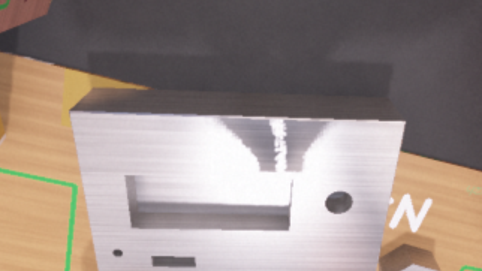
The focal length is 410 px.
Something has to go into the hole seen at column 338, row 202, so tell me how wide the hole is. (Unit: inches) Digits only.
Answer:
0.4
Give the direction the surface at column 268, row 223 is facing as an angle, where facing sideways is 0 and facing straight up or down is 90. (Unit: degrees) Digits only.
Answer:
2
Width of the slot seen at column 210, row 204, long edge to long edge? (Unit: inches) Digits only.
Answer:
1.0
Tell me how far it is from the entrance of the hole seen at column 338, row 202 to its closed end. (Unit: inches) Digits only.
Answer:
0.4
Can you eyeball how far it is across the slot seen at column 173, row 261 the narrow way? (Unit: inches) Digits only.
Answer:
0.2
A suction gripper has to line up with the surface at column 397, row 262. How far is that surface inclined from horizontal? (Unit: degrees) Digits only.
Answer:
89
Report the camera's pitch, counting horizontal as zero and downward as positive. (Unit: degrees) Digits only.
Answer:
63
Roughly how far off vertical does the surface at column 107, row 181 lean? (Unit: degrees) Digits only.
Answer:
90
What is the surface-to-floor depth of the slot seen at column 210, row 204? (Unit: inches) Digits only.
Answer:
0.4
